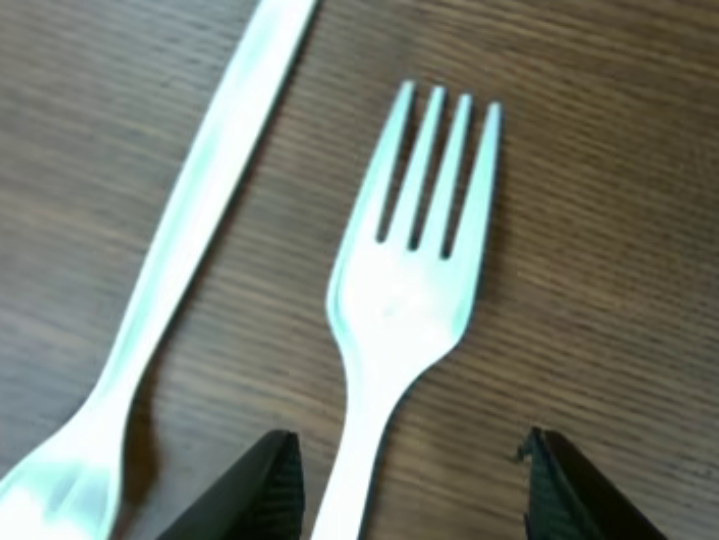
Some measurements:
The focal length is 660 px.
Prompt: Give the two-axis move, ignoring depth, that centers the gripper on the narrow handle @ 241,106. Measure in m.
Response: Left by 0.036 metres, up by 0.035 metres

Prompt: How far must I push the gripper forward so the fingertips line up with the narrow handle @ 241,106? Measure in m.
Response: ~0.062 metres

